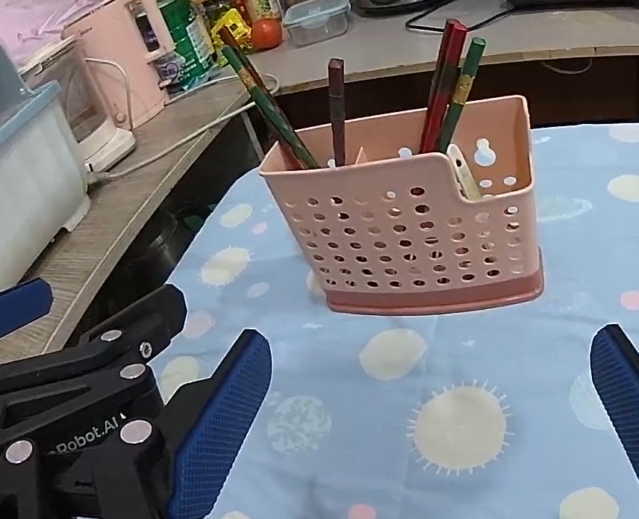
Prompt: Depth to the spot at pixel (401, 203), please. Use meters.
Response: 0.297 meters or so.

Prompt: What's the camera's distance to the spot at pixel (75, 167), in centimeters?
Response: 55.4 centimeters.

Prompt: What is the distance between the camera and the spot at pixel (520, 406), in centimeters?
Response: Depth: 27.6 centimeters.

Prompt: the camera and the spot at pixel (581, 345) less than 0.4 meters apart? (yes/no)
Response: yes

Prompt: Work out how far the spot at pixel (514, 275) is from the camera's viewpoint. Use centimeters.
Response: Roughly 32.3 centimeters.

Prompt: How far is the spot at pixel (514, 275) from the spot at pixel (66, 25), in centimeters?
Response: I get 84.5 centimeters.

